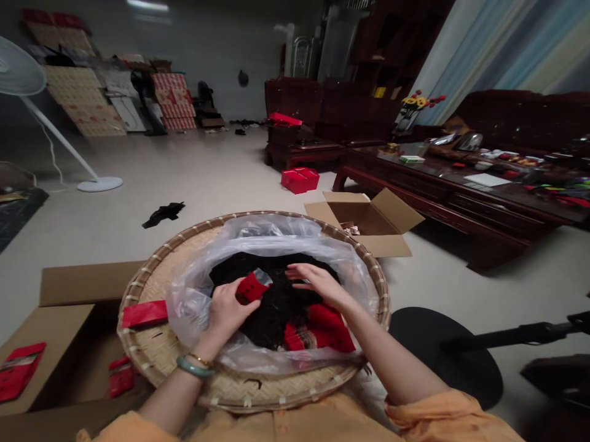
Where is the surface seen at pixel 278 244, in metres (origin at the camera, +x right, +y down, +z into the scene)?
(-0.043, 0.078, 0.477)

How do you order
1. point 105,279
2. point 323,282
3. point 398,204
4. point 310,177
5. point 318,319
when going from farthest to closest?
point 310,177
point 398,204
point 105,279
point 318,319
point 323,282

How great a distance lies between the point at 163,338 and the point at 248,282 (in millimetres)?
279

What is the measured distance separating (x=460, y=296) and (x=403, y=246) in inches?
33.94

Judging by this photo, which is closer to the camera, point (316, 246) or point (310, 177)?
point (316, 246)

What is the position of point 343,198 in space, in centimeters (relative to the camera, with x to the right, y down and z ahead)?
(32.4, -20.2, 134.0)

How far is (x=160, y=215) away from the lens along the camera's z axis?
134.3cm

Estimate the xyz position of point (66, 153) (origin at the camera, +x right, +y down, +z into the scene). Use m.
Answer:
(-1.900, -0.740, 1.445)

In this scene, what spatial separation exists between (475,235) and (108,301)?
5.998 ft

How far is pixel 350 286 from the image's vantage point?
540 millimetres

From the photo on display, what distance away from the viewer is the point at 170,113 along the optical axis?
3.95 metres

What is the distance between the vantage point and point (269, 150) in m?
2.28

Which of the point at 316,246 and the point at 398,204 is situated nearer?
the point at 316,246

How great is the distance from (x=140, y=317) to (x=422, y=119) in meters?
3.72

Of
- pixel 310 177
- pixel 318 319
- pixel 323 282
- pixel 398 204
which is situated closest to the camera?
pixel 323 282

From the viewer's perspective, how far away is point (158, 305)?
0.45m

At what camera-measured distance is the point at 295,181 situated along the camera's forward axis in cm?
178.0

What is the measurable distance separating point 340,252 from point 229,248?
0.30m

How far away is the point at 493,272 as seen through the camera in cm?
126.3

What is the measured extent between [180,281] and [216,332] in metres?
0.16

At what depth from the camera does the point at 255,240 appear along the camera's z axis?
1.598 ft

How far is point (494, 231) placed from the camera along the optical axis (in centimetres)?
115.6

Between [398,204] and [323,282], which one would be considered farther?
[398,204]
